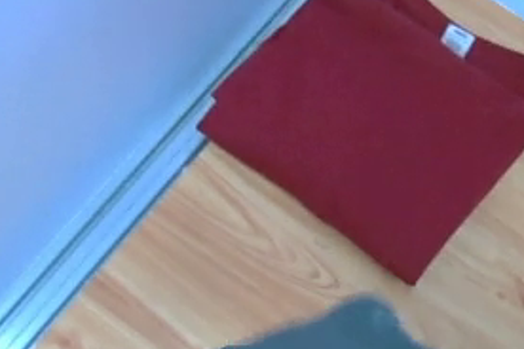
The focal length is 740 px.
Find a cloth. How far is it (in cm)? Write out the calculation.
Location: (382, 128)
Edges: (281, 28), (492, 183)
Span in pixels = √((492 - 281)² + (183 - 28)²) = 262 px
Actual span ≈ 22.4 cm
Depth = focal length × actual span / span in pixels = 740 × 22.4 / 262 = 63.3 cm
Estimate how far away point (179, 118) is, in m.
0.64
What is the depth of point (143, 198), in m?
0.62
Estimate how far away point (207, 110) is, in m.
0.64
